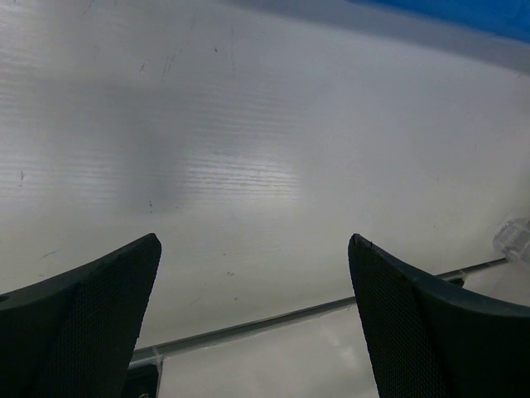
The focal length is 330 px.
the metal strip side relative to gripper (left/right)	left
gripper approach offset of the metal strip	0.008m
